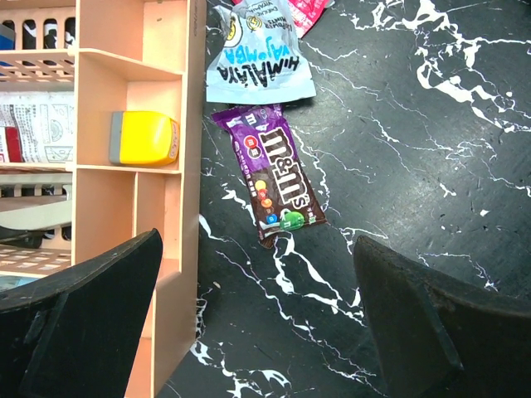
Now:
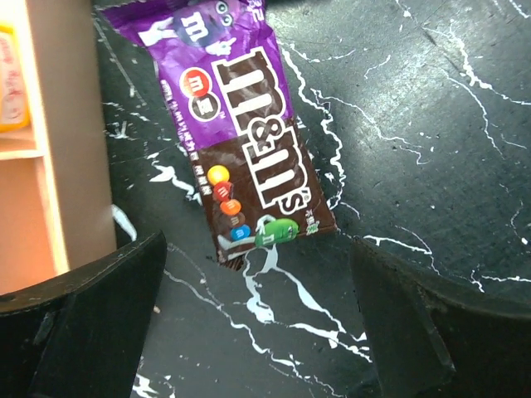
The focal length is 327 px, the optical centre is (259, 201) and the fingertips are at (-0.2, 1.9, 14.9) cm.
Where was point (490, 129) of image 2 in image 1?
[404, 162]
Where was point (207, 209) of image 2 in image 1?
[253, 207]
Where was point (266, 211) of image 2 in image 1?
[285, 206]
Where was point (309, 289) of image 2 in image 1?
[315, 266]
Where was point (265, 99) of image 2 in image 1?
[283, 149]
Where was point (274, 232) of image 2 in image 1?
[290, 220]
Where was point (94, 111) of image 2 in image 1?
[198, 161]
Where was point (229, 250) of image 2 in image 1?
[265, 230]
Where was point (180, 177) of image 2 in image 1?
[238, 196]
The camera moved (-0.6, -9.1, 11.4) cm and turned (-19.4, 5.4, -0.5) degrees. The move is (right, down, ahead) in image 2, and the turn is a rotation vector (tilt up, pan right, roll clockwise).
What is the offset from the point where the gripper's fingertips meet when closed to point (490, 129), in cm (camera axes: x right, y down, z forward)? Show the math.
Match in image 1: (404, 162)
Lens distortion: small
With the camera's turn undone = (404, 162) rotated by (19.4, -5.4, 0.5) degrees = (382, 45)
Disparity in x = 382 − 490 = -108 px
Pixels from centre = 382 − 259 = 123 px
Depth = (focal length × move right − pixels from centre × move ahead) ÷ disparity = (327 × (-0.6) − 123 × 11.4) ÷ (-108) = (-196.2 − 1402.2) ÷ (-108) = -1598.4 ÷ (-108) = 14.8 cm
Right of the camera ≈ 10.7 cm
Down from the camera ≈ -3.3 cm
Offset = (right, down, depth) − fingertips = (10.7, -3.3, 14.8) − (-0.2, 1.9, 14.9) = (10.9, -5.2, -0.1) cm
Between the fingers? no
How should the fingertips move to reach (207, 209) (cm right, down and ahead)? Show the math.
Match in image 1: (253, 207)
Lens distortion: small
With the camera's turn undone = (253, 207) rotated by (19.4, -5.4, 0.5) degrees = (221, 92)
Disparity in y = 92 − 209 = -117 px
Pixels from centre = 92 − 201 = -109 px
Depth = (focal length × move down − pixels from centre × move ahead) ÷ disparity = (327 × (-9.1) − (-109) × 11.4) ÷ (-117) = (-2975.7 − (-1242.6)) ÷ (-117) = -1733.1 ÷ (-117) = 14.8 cm
Right of the camera = (x − centre x) × depth ÷ focal length = (207 − 259) × 14.8 ÷ 327 = -2.4 cm
Down from the camera = (y − centre y) × depth ÷ focal length = (209 − 201) × 14.8 ÷ 327 = 0.4 cm
Offset = (right, down, depth) − fingertips = (-2.4, 0.4, 14.8) − (-0.2, 1.9, 14.9) = (-2.2, -1.5, -0.1) cm
Between the fingers? maybe
